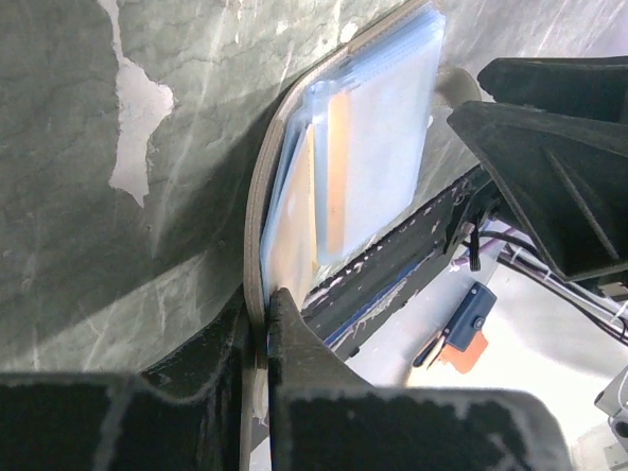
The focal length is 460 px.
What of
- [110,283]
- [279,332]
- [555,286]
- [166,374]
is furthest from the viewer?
[555,286]

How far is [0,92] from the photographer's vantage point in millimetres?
82

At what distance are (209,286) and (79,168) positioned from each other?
0.253 feet

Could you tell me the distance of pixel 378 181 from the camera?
0.21 metres

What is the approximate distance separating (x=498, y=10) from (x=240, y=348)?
23.3 cm

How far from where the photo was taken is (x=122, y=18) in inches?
3.66

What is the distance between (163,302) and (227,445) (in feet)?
0.32

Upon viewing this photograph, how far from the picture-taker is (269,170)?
0.14 metres

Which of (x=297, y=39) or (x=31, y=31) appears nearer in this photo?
(x=31, y=31)

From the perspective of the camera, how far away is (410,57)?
0.566 feet

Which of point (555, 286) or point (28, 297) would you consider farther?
point (555, 286)

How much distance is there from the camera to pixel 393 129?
0.632 feet

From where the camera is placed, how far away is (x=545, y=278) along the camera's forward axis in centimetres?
74.4

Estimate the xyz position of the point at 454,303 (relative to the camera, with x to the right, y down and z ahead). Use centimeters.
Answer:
(20.4, 10.0, 68.1)

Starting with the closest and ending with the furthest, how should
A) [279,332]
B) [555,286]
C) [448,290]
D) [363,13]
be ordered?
1. [279,332]
2. [363,13]
3. [448,290]
4. [555,286]

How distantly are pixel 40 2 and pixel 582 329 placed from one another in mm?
1115

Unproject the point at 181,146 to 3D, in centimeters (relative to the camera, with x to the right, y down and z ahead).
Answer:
(-3.6, -2.4, 12.4)

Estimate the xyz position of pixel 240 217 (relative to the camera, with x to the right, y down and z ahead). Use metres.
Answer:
(-0.026, -0.006, 0.162)

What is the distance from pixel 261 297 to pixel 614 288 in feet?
0.47

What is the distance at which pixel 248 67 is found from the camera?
12.8cm

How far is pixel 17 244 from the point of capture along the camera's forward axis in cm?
10.0

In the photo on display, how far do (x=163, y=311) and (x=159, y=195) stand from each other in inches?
1.90

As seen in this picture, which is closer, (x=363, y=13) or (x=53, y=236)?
(x=53, y=236)
